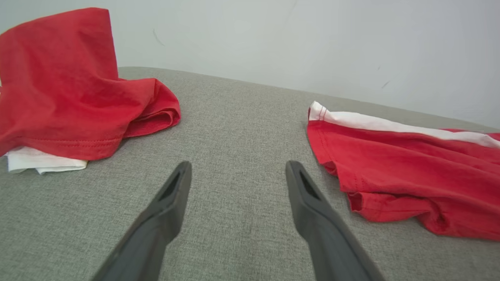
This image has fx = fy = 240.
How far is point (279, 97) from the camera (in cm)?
35.2
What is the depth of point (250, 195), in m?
0.188
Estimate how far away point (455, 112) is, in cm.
53.2
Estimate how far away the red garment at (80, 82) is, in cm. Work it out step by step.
Real size ≈ 12.7 cm
Edge pixels: (78, 158), (82, 9)
Size in pixels = √((82 - 78)² + (158 - 9)²) = 149 px
Distance = focal length × real size / size in pixels = 240 × 12.7 / 149 = 20.5 cm
